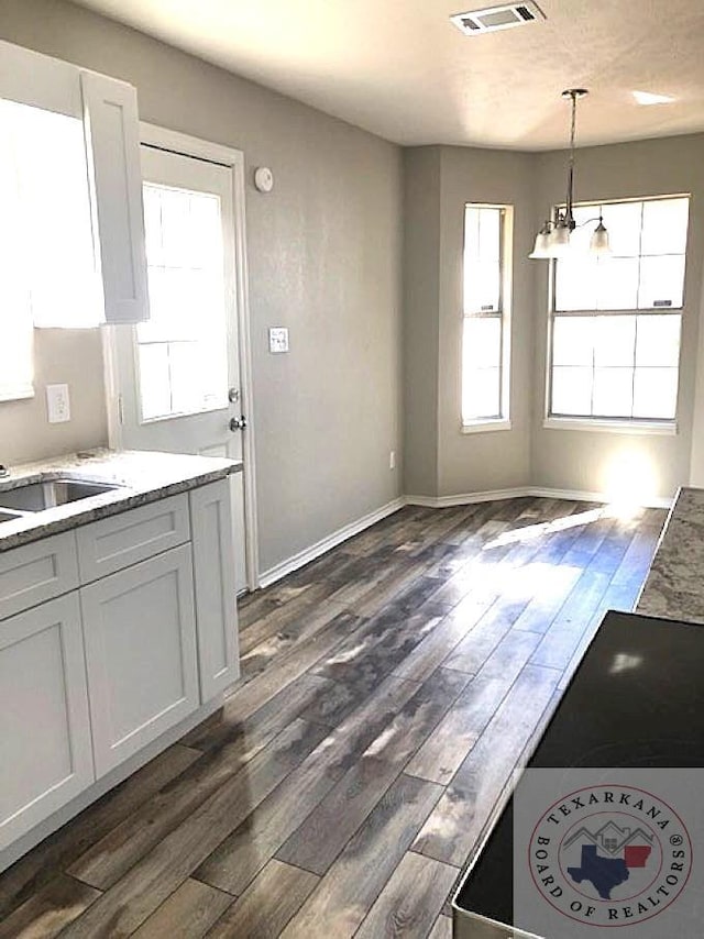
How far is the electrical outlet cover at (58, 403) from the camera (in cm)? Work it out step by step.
Edge pixels: (56, 383), (59, 423)
Actual size ≈ 14.5 cm
Size in the image = sqrt((59 - 56)^2 + (423 - 383)^2) = 40 px
Focal length ≈ 780 px
Depth = focal length * actual size / size in the image = 780 * 14.5 / 40 = 282.8 cm
